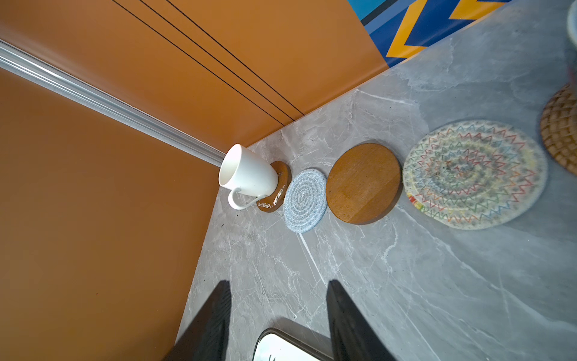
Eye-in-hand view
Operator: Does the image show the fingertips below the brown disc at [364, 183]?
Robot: Yes
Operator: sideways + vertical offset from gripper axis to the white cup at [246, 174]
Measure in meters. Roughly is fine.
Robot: Left by 0.06 meters / down by 0.08 meters
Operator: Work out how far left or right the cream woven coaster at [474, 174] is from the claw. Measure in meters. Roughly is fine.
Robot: Right by 0.19 meters
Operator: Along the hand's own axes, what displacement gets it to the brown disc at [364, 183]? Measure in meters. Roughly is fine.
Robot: Right by 0.11 meters / down by 0.04 meters / forward by 0.18 meters
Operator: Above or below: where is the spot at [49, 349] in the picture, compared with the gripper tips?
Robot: Below
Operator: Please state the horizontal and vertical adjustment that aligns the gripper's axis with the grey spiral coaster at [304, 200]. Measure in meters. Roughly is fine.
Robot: Right by 0.04 meters / down by 0.11 meters
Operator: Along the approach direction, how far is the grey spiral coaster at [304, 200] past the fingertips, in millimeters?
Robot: 235 millimeters
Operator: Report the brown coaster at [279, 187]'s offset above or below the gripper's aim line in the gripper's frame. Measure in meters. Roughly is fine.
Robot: Down by 0.12 meters
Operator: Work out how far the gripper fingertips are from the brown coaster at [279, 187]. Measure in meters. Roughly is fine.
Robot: 0.32 meters
